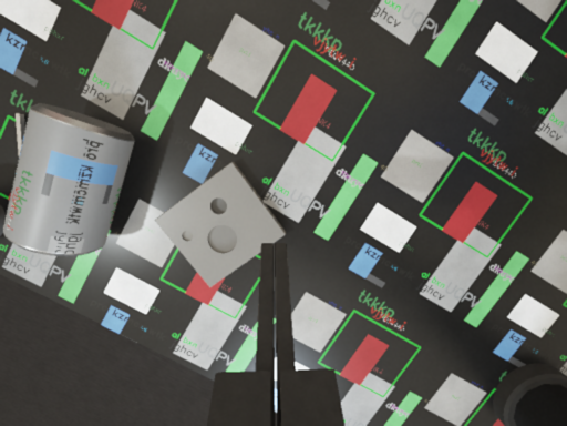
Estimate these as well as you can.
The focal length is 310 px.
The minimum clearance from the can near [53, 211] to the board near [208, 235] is 0.035 meters.
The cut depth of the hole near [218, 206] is 0.008 meters.
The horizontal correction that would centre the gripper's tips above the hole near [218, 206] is 0.055 meters.
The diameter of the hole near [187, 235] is 0.010 meters.
